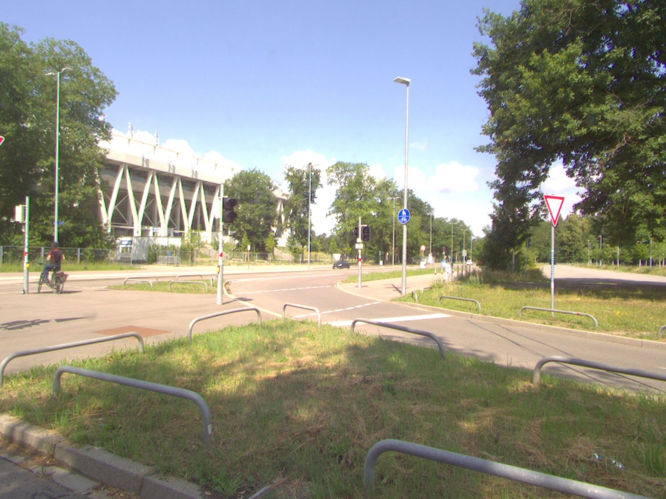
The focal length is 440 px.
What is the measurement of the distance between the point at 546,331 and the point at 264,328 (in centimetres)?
637

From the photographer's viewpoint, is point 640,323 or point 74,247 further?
point 74,247

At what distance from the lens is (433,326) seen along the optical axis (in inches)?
403

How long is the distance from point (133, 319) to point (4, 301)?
6.00 meters

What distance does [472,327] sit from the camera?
33.6 ft

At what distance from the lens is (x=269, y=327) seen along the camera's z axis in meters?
8.03

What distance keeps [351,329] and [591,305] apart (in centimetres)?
989

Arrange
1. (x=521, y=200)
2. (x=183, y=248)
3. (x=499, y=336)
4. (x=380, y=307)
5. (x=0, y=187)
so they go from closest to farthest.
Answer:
(x=499, y=336)
(x=380, y=307)
(x=521, y=200)
(x=0, y=187)
(x=183, y=248)

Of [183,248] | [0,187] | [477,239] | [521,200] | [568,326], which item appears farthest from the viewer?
[183,248]

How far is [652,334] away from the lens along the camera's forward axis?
9390 millimetres

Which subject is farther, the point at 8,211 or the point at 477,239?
the point at 8,211

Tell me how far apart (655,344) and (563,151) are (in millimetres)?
12279

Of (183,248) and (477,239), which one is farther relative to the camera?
(183,248)

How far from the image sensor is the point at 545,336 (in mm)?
9265

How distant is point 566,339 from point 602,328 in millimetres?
1483

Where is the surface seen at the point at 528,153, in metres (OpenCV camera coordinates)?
(8.18, -3.88, 18.85)

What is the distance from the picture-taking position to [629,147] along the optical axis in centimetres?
1644

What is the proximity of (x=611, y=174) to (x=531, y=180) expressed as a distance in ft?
9.83

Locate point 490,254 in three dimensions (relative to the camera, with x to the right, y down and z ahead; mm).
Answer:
(12700, 391, 36235)

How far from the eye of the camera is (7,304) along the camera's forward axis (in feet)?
38.7

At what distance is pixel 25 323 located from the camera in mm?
8728

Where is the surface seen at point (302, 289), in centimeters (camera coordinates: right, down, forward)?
(-150, 189, 2151)

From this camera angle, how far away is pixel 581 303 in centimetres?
1558
